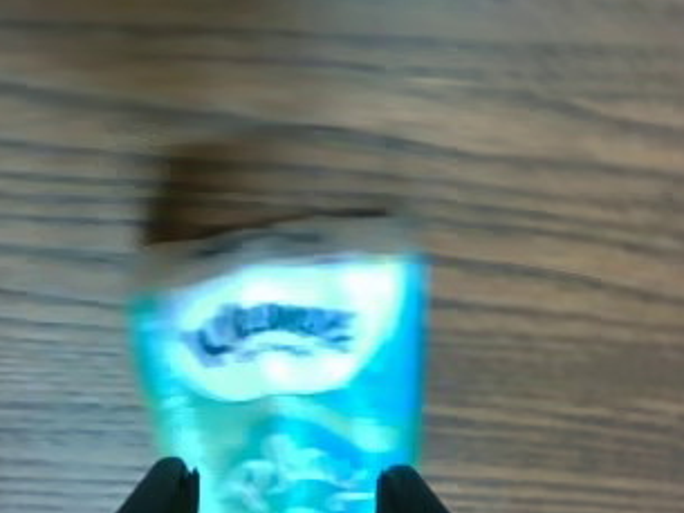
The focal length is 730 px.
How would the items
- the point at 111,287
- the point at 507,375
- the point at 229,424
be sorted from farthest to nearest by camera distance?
the point at 507,375 → the point at 111,287 → the point at 229,424

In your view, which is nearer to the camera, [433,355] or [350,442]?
[350,442]

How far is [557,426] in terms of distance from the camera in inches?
6.84

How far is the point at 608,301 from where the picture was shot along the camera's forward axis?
16.3 centimetres

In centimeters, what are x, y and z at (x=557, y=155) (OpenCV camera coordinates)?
(4.3, -2.0, 14.8)

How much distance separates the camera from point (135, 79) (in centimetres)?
12.9

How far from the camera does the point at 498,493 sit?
17.9cm

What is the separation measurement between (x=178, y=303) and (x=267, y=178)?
0.112ft

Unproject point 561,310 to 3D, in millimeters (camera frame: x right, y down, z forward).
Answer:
(48, 12, 162)

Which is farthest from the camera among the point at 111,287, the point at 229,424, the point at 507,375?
the point at 507,375

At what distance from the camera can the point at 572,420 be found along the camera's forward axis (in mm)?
174

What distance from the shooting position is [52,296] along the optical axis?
14.2 centimetres

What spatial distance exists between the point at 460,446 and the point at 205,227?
80 millimetres

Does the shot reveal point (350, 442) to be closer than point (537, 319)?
Yes

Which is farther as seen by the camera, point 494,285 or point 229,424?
point 494,285

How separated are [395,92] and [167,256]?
0.177 ft

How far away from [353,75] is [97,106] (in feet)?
0.156

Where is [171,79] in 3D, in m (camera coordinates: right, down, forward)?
(-0.031, -0.032, 0.130)

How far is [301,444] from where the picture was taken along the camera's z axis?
0.396 feet

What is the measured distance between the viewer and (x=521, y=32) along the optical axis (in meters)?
0.137

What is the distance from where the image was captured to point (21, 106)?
127 mm

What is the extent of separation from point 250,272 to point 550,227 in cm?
7.0

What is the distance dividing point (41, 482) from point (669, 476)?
0.150 m
